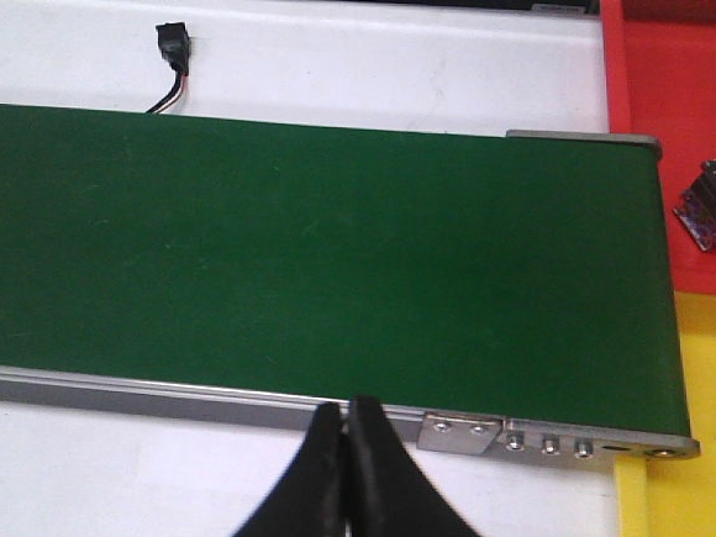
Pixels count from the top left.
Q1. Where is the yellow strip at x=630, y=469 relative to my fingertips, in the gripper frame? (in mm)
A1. Right 128 millimeters, down 111 millimeters, forward 139 millimeters.

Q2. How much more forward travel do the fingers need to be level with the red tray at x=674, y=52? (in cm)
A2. 36.2 centimeters.

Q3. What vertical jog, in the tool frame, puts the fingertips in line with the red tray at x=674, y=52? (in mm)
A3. Up 71 millimeters.

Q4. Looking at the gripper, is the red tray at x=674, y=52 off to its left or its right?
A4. Right.

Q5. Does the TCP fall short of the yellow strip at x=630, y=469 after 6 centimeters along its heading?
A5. Yes.

